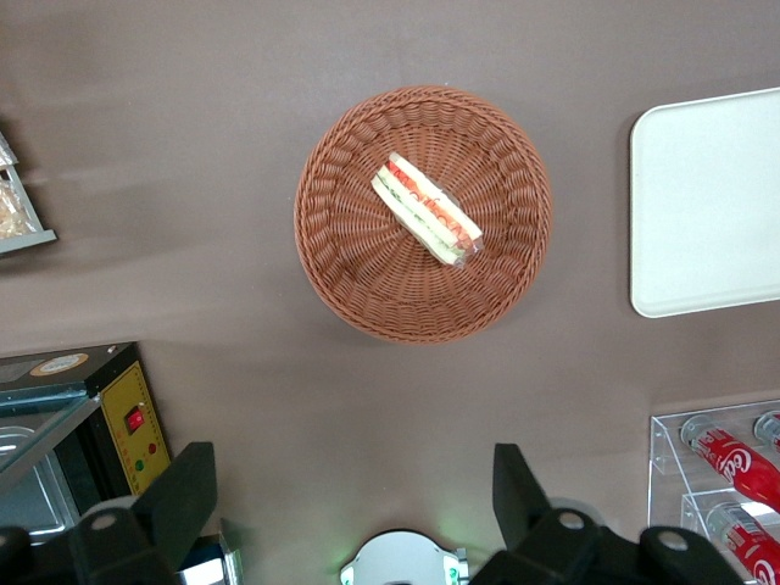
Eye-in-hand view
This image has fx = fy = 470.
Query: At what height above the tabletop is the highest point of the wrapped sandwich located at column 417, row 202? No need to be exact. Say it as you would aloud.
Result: Thirteen centimetres
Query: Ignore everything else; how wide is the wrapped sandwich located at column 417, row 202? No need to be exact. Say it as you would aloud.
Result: Five centimetres
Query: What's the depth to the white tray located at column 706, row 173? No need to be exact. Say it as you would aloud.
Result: Fifty-eight centimetres
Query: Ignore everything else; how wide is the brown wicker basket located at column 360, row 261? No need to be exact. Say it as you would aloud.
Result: Twenty-nine centimetres
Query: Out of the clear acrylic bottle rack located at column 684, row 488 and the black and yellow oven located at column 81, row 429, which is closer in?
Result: The black and yellow oven
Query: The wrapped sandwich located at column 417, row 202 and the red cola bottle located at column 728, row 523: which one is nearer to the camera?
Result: The wrapped sandwich
